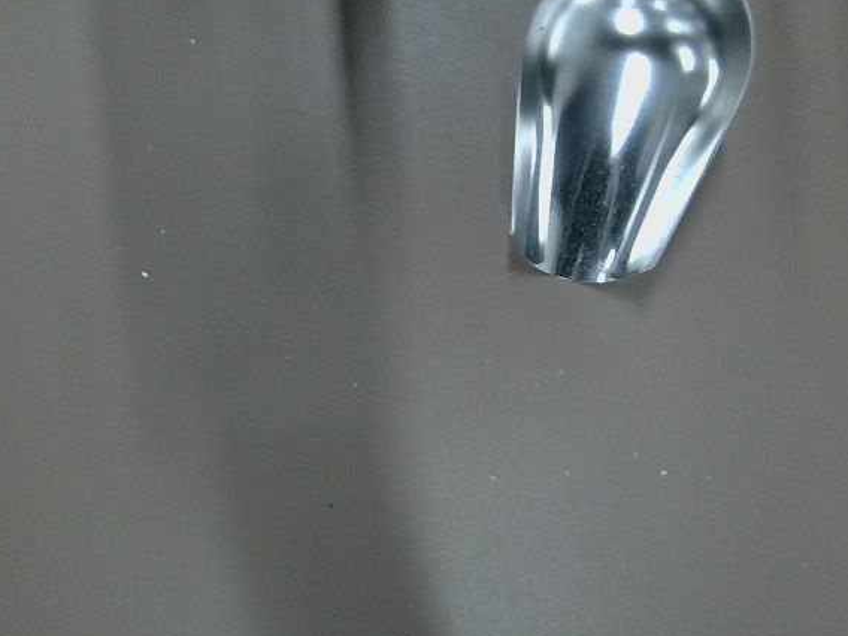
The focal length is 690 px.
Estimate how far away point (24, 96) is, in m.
0.345
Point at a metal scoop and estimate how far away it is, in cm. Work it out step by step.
Location: (641, 48)
Edges: (519, 112), (726, 128)
Size in pixels = sqrt((726 - 519)^2 + (128 - 112)^2) = 208 px
Real size ≈ 9.2 cm
Distance from the camera = focal length * real size / size in pixels = 690 * 9.2 / 208 = 30.5 cm
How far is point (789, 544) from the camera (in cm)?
33.2
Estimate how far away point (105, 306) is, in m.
0.345
